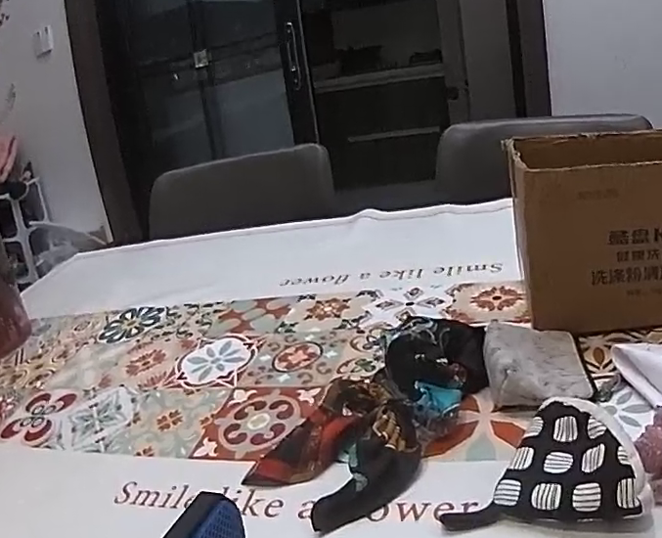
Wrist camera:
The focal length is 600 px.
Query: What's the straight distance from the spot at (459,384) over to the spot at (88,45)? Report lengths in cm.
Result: ~204.2 centimeters
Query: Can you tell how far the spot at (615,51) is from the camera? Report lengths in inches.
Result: ~57.1 inches
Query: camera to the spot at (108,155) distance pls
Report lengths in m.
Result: ~2.104 meters
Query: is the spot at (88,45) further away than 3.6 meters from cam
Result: Nope
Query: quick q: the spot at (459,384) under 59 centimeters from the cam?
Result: Yep
